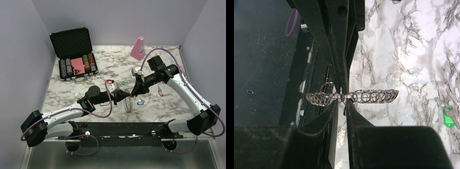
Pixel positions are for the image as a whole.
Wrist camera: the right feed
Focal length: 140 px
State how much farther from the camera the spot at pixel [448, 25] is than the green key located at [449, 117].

5.0 centimeters

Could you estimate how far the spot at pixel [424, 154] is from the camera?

3.0 centimeters

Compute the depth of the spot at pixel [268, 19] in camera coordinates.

51.6 centimeters

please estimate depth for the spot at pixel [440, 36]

37.2 centimeters

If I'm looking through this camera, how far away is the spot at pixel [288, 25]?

48.8 centimeters

